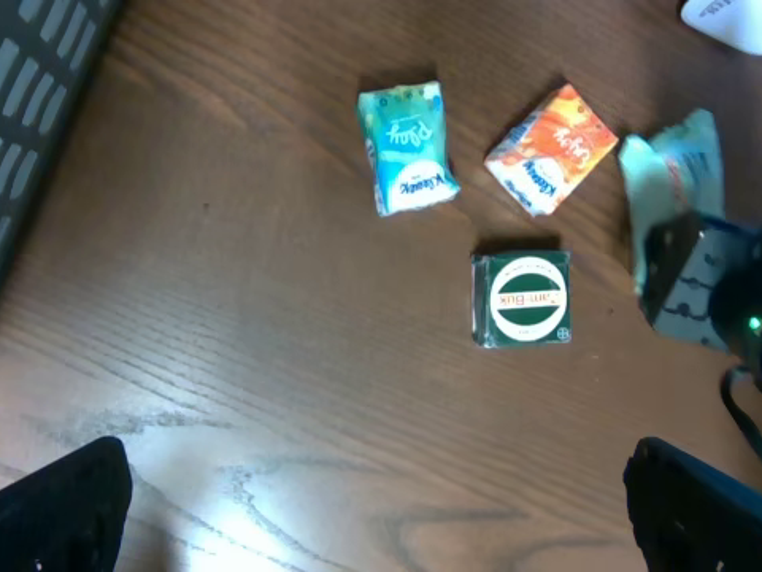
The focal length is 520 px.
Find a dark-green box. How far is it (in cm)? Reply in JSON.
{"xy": [519, 278], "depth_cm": 34.1}
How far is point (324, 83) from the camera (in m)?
0.335
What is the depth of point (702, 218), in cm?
27.3
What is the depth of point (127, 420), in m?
0.326
